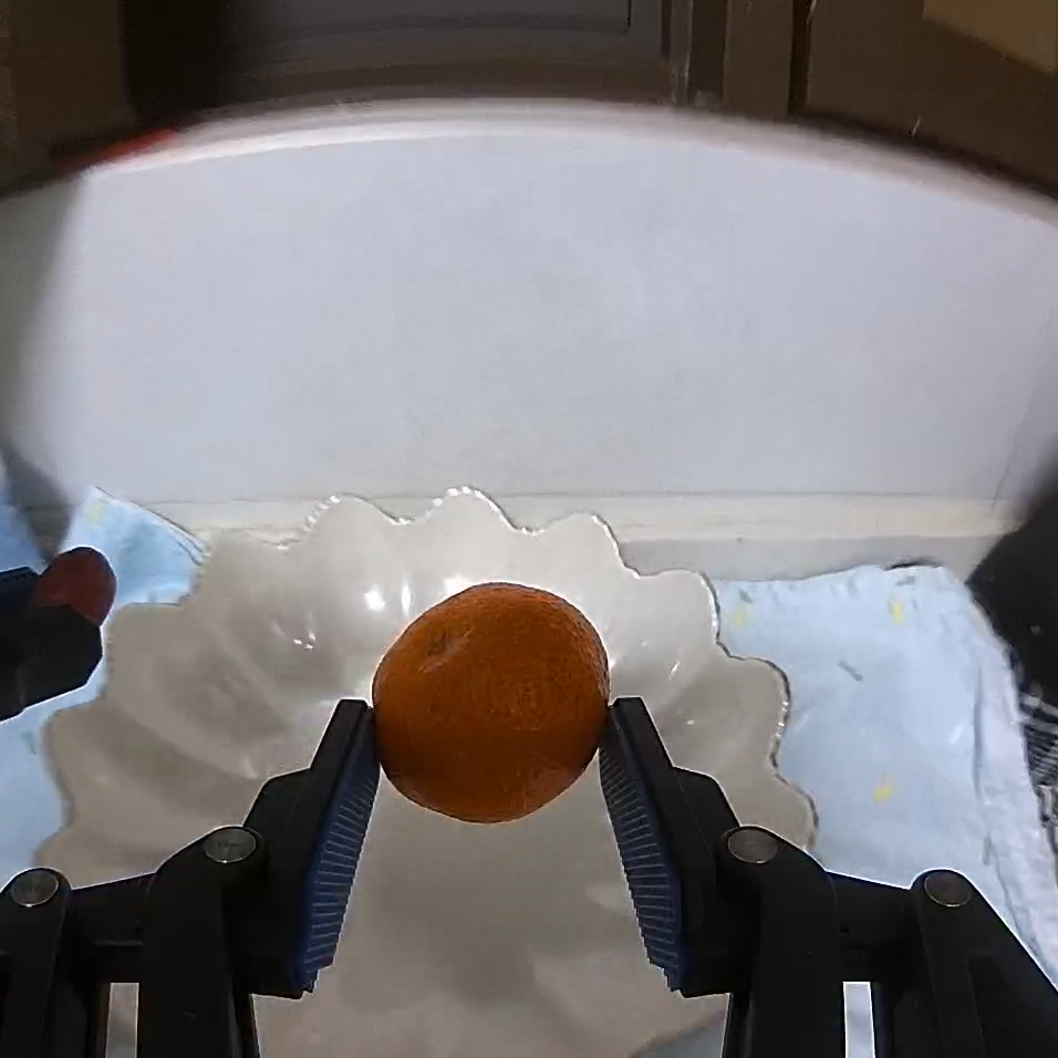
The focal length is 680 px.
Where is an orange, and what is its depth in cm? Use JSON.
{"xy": [494, 686], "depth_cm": 10.9}
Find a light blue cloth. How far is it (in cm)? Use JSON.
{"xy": [906, 746], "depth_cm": 28.3}
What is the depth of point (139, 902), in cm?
6.8
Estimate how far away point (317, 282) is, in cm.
28.3
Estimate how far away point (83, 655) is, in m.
0.126
